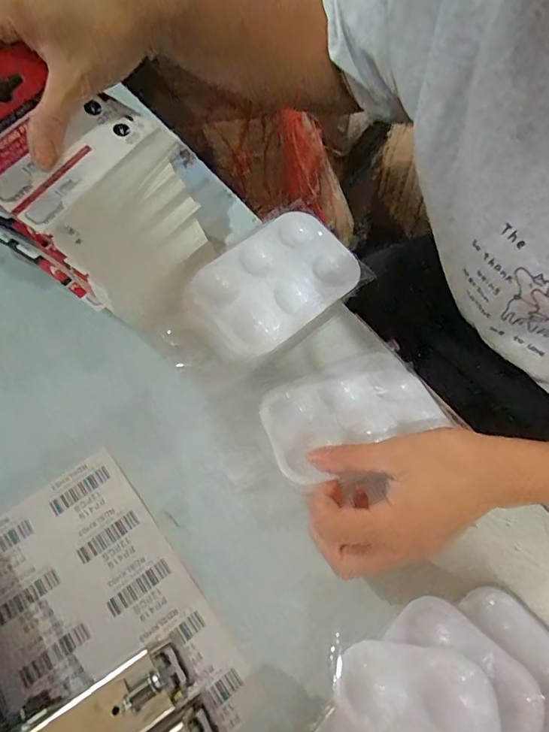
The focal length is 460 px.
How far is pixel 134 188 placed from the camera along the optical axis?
12.25 inches

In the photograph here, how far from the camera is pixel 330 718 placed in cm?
26.3

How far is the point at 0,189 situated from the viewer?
26.6cm

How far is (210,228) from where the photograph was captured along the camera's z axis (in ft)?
1.458

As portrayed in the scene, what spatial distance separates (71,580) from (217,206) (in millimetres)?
352

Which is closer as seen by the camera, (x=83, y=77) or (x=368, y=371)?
(x=83, y=77)

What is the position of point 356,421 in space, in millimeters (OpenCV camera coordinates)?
(58, 39, 326)

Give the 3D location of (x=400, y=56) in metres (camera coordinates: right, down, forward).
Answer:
(0.080, -0.196, 0.290)

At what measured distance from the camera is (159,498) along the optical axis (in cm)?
32.9

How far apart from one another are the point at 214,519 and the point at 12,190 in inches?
9.62

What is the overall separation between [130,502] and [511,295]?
0.289 metres

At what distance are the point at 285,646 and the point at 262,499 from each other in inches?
3.58

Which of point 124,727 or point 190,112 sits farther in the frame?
point 190,112

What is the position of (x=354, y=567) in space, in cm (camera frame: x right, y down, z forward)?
(4.7, 11.9, 27.0)

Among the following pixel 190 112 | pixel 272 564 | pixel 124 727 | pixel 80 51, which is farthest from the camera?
pixel 190 112

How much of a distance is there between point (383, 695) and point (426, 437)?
148mm

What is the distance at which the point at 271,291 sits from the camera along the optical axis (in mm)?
355

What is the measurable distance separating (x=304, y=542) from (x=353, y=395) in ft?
0.361

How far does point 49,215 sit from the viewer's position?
0.274m

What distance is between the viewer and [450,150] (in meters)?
0.294

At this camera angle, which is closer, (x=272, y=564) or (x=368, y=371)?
(x=272, y=564)

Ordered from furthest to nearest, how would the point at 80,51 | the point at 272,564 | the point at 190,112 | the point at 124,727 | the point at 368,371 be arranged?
the point at 190,112, the point at 368,371, the point at 272,564, the point at 80,51, the point at 124,727

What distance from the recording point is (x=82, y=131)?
29.2cm
